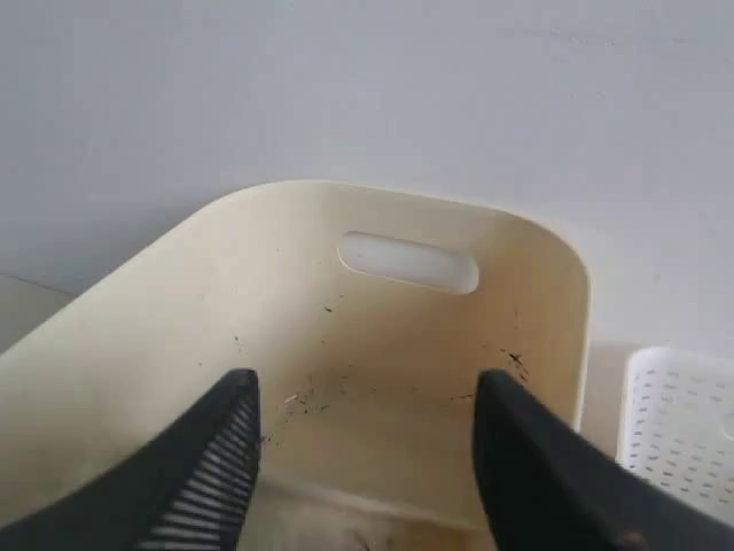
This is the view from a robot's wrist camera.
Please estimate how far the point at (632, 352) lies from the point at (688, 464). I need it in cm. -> 7.4 cm.
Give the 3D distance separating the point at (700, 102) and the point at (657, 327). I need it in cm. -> 10.2 cm.
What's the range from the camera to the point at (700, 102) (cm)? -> 20.3 cm.
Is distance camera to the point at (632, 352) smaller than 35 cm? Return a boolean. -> True
